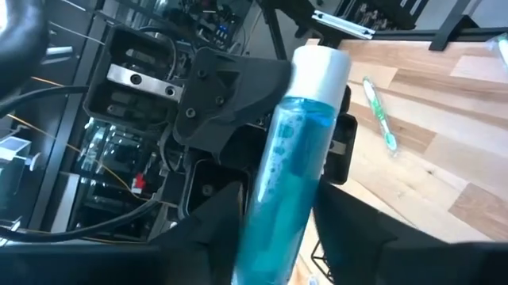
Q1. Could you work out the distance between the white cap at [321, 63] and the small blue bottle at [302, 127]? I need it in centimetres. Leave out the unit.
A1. 2.5

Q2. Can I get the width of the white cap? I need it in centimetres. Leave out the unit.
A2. 2.0

